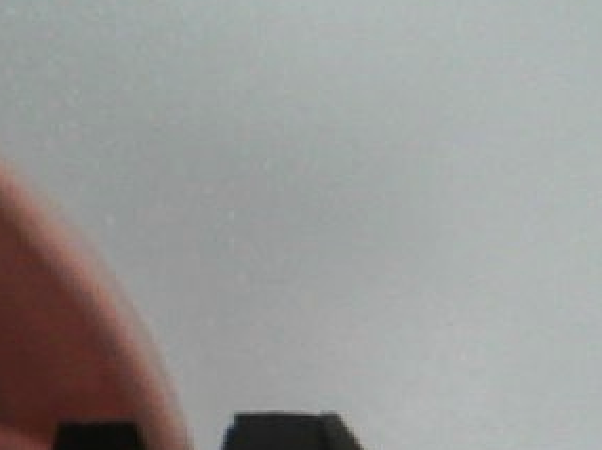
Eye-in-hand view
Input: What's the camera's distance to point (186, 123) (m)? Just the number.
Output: 0.264
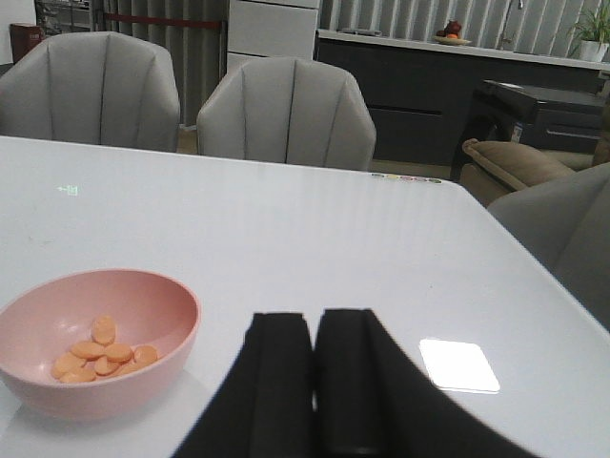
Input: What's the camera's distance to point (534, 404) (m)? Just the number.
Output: 0.384
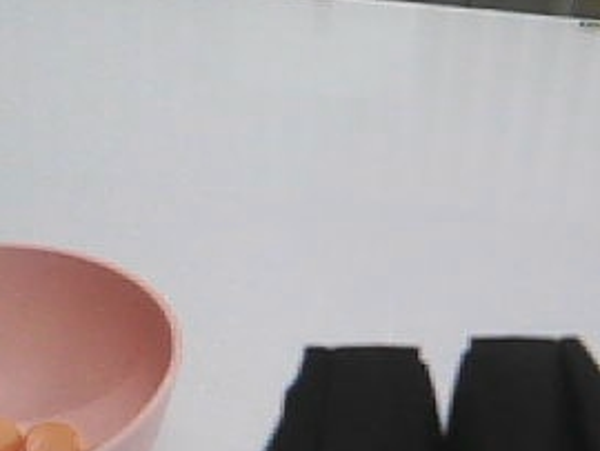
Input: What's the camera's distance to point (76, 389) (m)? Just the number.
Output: 0.408
